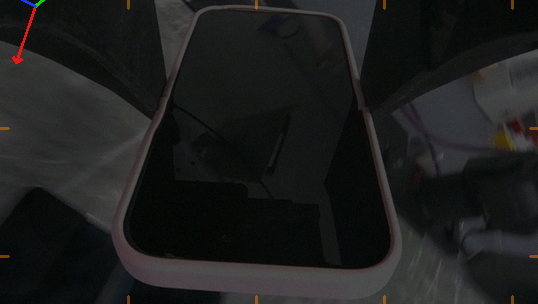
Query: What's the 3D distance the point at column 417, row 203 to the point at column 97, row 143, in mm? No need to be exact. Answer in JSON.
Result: {"answer_mm": 404}
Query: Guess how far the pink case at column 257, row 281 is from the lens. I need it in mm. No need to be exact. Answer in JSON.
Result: {"answer_mm": 91}
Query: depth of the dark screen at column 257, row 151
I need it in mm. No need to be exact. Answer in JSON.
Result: {"answer_mm": 120}
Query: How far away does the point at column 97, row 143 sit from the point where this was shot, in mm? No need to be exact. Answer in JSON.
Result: {"answer_mm": 231}
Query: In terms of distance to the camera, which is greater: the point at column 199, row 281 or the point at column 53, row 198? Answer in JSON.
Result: {"answer": "point at column 53, row 198"}
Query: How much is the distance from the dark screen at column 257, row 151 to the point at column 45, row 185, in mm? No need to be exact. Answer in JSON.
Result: {"answer_mm": 149}
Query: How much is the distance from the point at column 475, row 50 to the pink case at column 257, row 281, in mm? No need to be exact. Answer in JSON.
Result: {"answer_mm": 70}
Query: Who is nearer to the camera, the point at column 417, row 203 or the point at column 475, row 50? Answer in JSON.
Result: {"answer": "point at column 475, row 50"}
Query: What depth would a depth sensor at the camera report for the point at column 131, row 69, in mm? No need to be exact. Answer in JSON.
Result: {"answer_mm": 99}
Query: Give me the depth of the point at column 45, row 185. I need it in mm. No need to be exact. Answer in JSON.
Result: {"answer_mm": 204}
